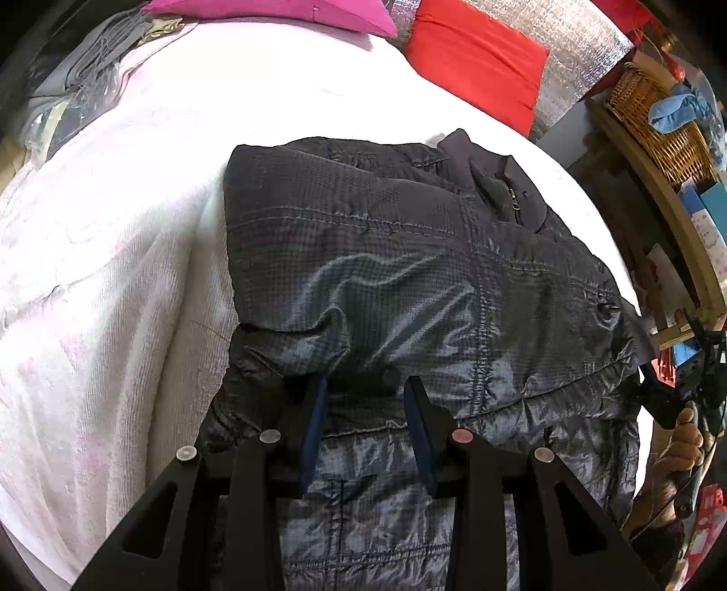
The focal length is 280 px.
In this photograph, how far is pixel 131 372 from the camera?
0.363ft

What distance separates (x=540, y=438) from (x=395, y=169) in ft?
0.81

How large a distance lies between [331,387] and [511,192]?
0.28 m

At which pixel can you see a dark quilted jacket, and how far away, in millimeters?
[400, 282], 130 millimeters

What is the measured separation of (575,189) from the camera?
49.0 centimetres

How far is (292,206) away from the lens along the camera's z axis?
12.6 centimetres

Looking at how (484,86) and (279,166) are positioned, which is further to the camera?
(484,86)

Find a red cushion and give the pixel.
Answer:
[481,59]

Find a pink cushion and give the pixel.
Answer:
(282,11)

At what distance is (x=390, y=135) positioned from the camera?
0.891ft

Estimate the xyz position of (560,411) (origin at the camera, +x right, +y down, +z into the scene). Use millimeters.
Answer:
(148, 74, 160)

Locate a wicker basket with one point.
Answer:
(674, 152)

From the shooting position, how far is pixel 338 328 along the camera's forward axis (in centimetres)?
11.9

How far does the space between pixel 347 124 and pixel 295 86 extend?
0.394ft

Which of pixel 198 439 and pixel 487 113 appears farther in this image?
pixel 487 113

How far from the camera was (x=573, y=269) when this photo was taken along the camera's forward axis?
229 millimetres

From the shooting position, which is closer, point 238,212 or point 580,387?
point 238,212

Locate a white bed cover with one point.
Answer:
[113,272]

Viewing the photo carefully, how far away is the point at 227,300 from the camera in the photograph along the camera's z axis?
0.15 meters

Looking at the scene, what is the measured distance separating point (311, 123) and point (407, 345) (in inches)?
9.87

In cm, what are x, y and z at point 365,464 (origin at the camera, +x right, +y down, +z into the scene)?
(0.2, 7.2, 11.8)

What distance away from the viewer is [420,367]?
0.13 m
